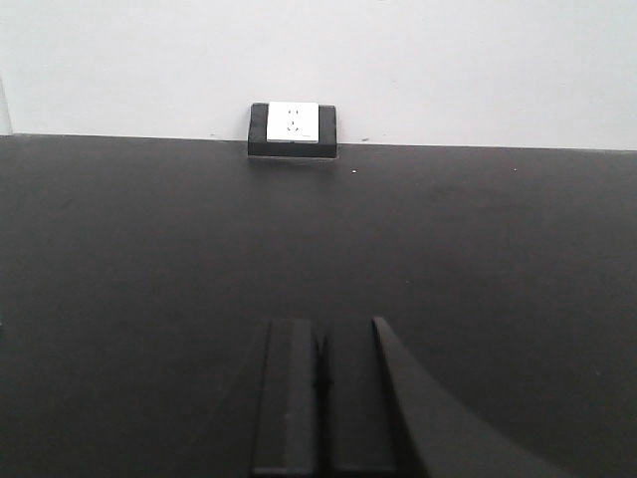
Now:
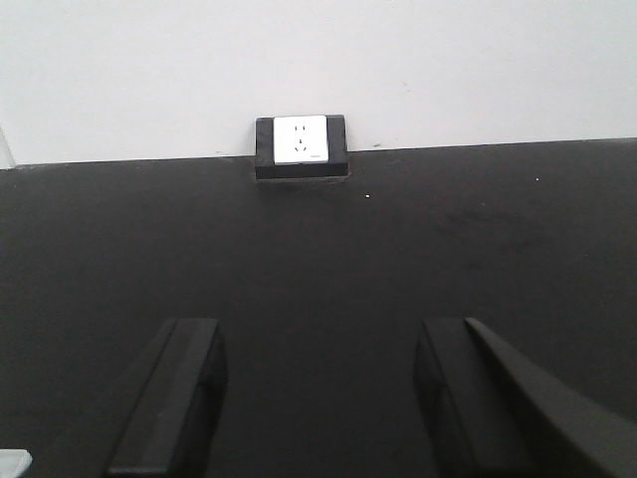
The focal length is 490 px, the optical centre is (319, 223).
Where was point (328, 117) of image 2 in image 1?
[321, 105]
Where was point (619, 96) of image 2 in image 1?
[592, 106]
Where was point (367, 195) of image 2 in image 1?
[354, 171]
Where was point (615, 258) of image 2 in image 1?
[589, 222]
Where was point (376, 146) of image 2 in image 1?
[364, 141]
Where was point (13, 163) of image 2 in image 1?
[11, 130]
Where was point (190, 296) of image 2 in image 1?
[175, 226]
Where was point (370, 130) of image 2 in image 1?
[360, 124]
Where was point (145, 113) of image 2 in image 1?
[147, 90]
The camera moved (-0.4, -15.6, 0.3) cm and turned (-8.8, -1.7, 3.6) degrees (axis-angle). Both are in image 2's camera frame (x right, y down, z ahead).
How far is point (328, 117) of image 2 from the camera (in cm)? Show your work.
In image 1: (321, 105)
Lens distortion: small
Corrected for the turn = (321, 105) rotated by (8.8, 1.7, -3.6) degrees = (326, 21)
Parallax in y = 21 - 117 = -96 px
Pixels from centre = 21 - 223 = -202 px
Depth = (focal length × move down - pixels from centre × move ahead) / parallax = (490 × (-15.6) - (-202) × 0.3) / (-96) = (-7644 - (-60.6)) / (-96) = -7583.4 / (-96) = 79.0 cm
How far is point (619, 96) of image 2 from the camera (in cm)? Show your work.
In image 1: (592, 106)
Lens distortion: small
Corrected for the turn = (592, 106) rotated by (8.8, 1.7, -3.6) degrees = (616, 1)
Parallax in y = 1 - 96 = -95 px
Pixels from centre = 1 - 223 = -222 px
Depth = (focal length × move down - pixels from centre × move ahead) / parallax = (490 × (-15.6) - (-222) × 0.3) / (-95) = (-7644 - (-66.6)) / (-95) = -7577.4 / (-95) = 79.8 cm
